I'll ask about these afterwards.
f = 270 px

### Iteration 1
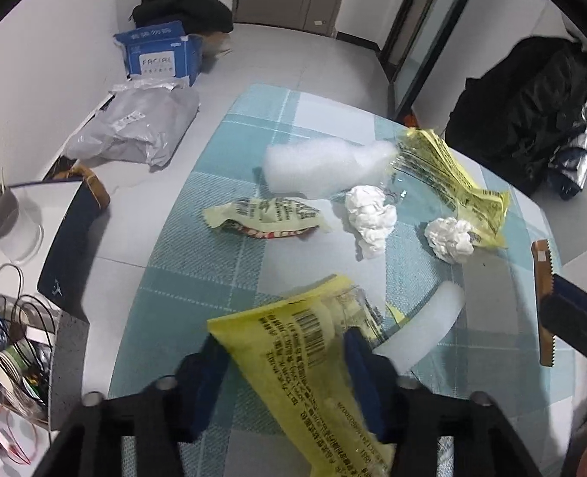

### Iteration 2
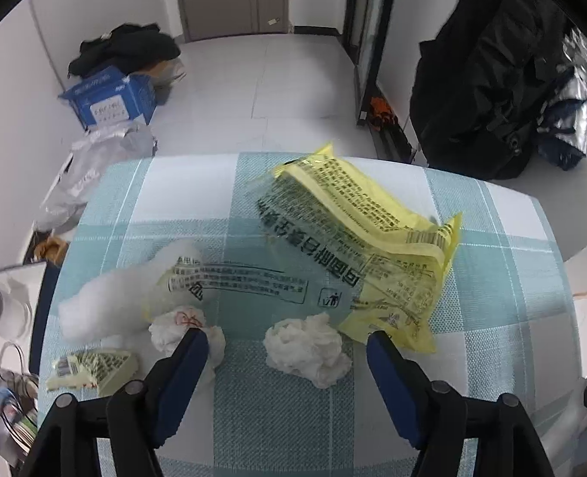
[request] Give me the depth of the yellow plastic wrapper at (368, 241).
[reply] 0.142 m
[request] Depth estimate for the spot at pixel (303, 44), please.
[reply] 1.496 m
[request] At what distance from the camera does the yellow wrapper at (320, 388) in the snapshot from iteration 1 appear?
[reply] 0.102 m
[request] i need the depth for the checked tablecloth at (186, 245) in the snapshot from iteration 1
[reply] 0.138 m
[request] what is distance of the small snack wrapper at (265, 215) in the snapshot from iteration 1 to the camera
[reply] 0.145 m
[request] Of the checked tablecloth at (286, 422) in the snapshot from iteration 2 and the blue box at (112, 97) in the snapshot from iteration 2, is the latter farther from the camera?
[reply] yes
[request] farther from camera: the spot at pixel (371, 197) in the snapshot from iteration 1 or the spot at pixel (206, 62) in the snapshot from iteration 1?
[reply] the spot at pixel (206, 62) in the snapshot from iteration 1
